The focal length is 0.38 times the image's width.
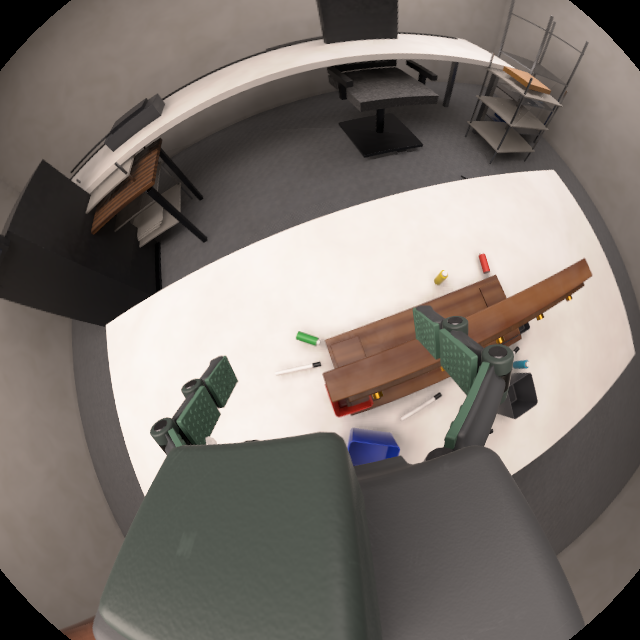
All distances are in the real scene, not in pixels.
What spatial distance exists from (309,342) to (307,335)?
2.0cm

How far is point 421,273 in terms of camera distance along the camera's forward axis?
2.252 feet

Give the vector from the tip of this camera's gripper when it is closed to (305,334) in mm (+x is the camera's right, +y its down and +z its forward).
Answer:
(-40, 21, 506)

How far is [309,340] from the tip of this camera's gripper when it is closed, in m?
0.501

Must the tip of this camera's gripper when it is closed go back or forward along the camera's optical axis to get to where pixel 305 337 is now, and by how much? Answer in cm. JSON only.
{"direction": "forward", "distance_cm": 50.1}

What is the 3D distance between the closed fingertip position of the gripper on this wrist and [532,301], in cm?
34.7

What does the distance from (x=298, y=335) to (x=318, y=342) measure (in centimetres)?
5.9

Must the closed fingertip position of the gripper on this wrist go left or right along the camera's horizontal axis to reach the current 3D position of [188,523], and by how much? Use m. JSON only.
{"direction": "left", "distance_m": 0.016}

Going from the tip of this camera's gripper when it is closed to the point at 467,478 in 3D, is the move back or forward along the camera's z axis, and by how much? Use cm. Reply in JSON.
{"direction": "back", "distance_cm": 13.8}

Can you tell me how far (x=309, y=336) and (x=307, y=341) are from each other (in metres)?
0.015

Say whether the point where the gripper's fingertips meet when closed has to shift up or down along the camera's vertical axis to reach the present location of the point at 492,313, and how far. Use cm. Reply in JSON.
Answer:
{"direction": "up", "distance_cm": 2.9}

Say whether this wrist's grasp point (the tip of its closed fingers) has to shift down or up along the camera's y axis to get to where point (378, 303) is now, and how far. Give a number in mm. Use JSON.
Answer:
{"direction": "up", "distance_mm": 67}

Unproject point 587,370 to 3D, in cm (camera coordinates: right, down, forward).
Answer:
(103.3, 19.5, 51.7)

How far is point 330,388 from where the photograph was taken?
29.8 centimetres

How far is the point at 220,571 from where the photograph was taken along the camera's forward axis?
13 millimetres

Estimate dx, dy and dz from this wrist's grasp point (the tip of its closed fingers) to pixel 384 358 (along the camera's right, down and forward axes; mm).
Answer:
(81, 28, 124)

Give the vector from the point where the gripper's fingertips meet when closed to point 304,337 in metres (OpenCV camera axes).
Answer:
(-0.043, 0.029, 0.501)

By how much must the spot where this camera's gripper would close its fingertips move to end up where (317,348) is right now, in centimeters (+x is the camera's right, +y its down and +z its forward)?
(-0.7, 6.1, 51.6)

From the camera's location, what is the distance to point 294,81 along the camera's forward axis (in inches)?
68.60

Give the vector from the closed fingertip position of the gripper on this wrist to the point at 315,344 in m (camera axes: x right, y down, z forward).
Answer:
(-0.012, 0.047, 0.497)
